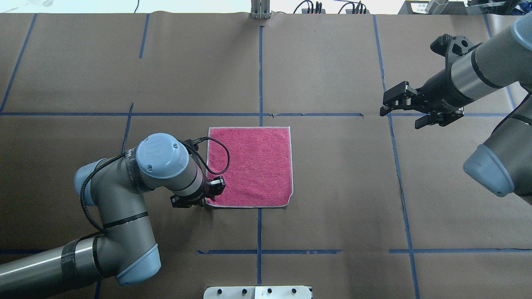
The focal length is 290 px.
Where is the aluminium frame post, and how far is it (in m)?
(260, 9), 0.992 m
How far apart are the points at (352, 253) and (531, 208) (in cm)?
52.3
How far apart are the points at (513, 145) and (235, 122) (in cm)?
65.6
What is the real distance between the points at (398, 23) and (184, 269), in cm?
104.9
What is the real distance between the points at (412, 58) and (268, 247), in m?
0.772
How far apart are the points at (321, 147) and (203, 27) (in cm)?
59.4
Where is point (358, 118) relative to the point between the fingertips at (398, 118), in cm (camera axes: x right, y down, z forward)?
-1.6, -2.6, 23.9
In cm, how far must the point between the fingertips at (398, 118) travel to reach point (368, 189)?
24.5
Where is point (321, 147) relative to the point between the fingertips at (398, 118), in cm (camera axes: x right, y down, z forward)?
-13.7, 6.2, 20.2
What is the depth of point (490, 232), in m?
0.783
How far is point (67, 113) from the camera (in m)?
0.890
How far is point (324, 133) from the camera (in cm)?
87.7
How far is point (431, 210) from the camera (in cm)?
79.7
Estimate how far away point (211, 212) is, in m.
0.792
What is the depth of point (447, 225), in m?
0.789
